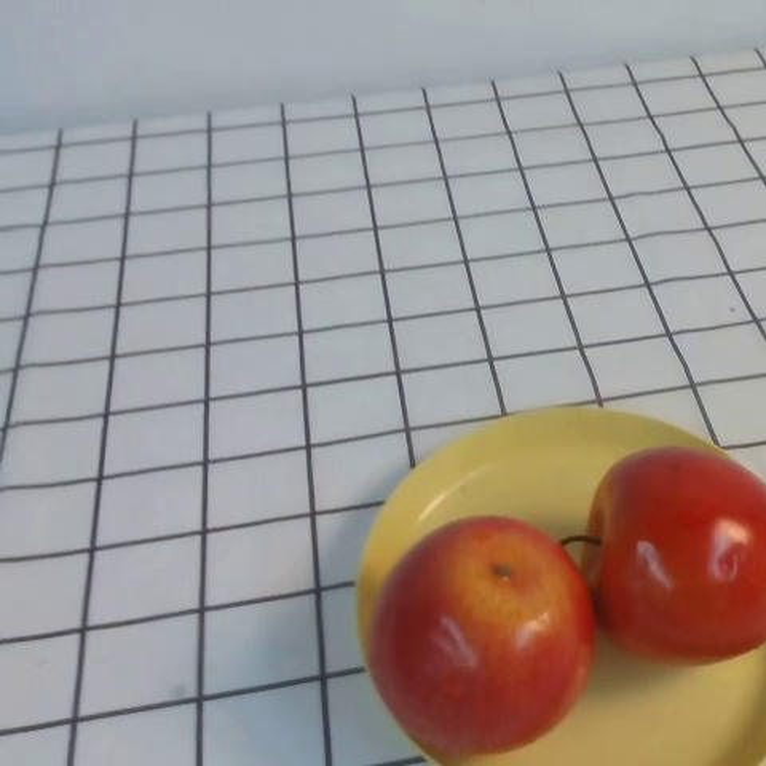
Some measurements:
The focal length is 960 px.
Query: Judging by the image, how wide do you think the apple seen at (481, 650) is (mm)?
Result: Just about 80 mm.
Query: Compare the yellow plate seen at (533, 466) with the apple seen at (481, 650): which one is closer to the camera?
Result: Looks like the apple.
